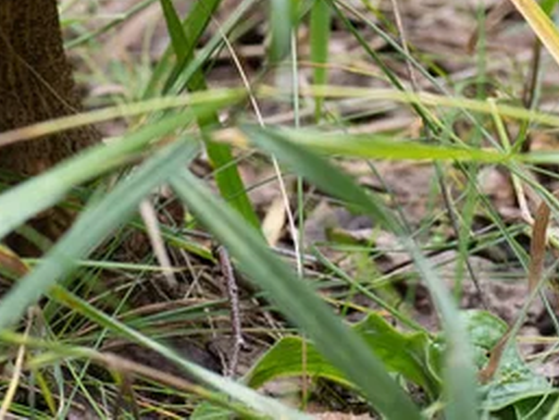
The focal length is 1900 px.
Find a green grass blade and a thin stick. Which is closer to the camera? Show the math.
Green grass blade: at (55, 264), depth: about 30.0 cm
Thin stick: at (233, 310), depth: about 39.3 cm
Depths: 30.0 < 39.3
Closer to the camera: green grass blade
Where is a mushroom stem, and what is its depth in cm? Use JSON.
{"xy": [18, 72], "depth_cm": 42.8}
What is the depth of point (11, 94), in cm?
42.9
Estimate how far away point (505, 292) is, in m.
0.441
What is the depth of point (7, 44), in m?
0.418
